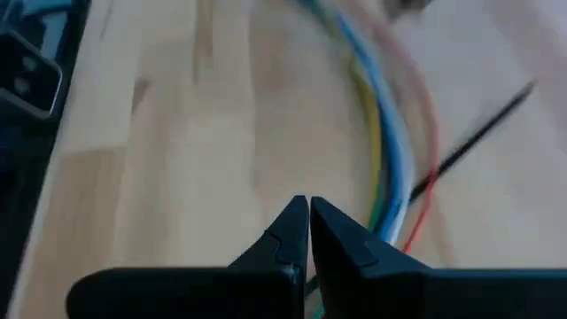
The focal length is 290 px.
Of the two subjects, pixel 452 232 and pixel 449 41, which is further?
pixel 449 41

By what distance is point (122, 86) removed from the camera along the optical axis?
211mm

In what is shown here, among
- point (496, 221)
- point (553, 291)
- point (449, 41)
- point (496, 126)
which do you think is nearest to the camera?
point (553, 291)

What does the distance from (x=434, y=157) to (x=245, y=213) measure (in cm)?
11.3

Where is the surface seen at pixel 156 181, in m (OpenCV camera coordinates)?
(-0.079, 0.013, 0.177)

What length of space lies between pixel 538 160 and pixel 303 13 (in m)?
0.181

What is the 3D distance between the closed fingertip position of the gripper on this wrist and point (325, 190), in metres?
0.056

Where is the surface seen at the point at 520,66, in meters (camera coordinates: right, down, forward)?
(0.151, -0.059, 0.182)

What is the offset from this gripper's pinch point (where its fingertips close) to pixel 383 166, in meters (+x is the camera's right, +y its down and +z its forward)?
(0.047, -0.015, 0.057)

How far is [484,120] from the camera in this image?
170 mm

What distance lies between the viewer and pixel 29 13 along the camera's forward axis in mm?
210

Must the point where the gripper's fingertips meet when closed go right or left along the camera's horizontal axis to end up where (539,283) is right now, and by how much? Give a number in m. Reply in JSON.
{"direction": "right", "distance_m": 0.020}

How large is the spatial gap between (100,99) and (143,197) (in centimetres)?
8.9

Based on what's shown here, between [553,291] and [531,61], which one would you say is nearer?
[553,291]

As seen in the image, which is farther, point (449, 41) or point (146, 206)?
point (449, 41)

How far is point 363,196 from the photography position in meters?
0.160

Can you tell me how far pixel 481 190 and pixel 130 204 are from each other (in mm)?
201

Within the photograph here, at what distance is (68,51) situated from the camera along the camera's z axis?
231mm

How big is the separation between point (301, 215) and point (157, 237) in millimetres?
113

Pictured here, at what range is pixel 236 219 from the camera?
0.533ft

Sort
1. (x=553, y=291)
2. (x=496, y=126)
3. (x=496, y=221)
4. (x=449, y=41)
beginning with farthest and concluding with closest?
(x=449, y=41), (x=496, y=126), (x=496, y=221), (x=553, y=291)

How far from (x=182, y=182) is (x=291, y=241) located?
12.4cm

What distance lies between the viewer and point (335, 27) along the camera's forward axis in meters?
0.211

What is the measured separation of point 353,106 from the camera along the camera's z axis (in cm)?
18.3

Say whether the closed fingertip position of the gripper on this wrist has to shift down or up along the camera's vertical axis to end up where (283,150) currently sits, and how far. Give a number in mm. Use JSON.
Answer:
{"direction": "up", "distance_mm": 25}

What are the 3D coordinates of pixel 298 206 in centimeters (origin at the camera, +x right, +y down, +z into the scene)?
(0.5, 1.5, 9.5)

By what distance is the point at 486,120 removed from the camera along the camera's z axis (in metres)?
0.170
